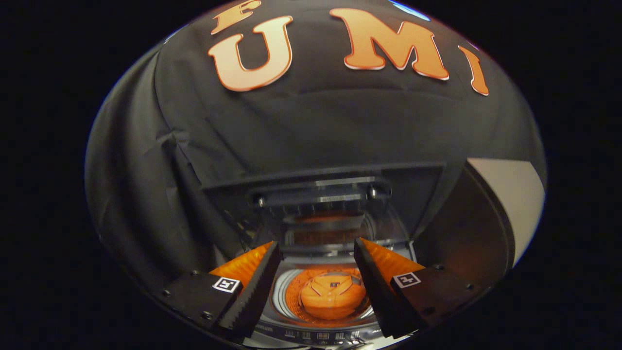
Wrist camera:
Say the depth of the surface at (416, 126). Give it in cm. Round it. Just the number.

41

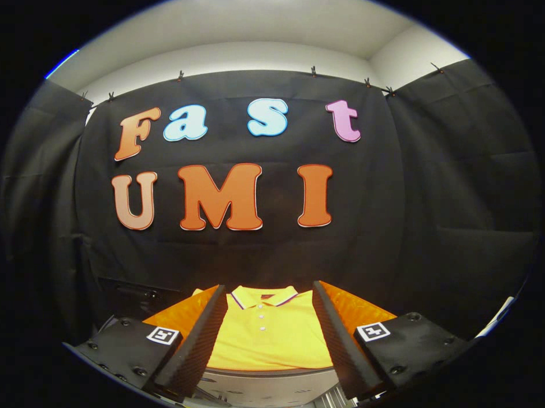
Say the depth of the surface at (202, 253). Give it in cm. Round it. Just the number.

78

